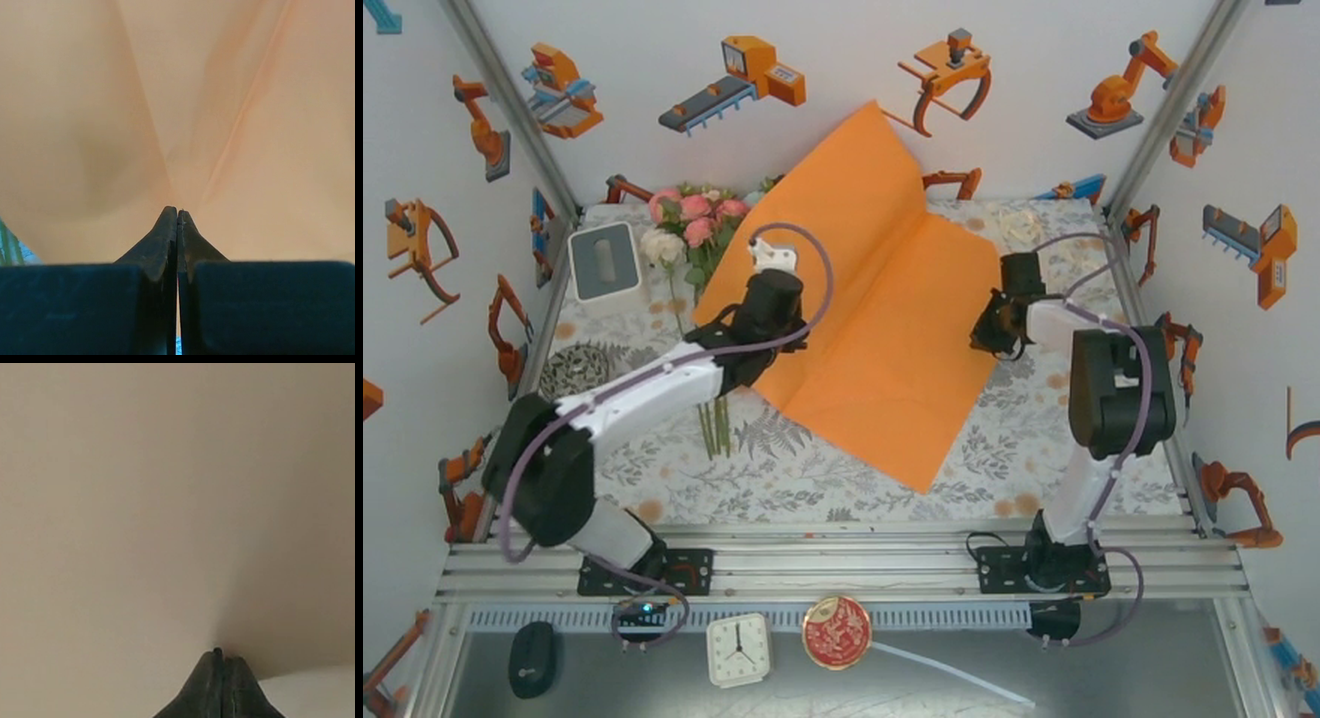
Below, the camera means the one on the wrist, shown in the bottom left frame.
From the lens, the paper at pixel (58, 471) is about 14.8 cm away.
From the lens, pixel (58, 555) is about 15.7 cm away.
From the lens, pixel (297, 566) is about 13.0 cm away.
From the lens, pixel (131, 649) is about 15.9 cm away.
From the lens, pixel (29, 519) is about 15.7 cm away.
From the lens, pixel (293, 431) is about 12.0 cm away.
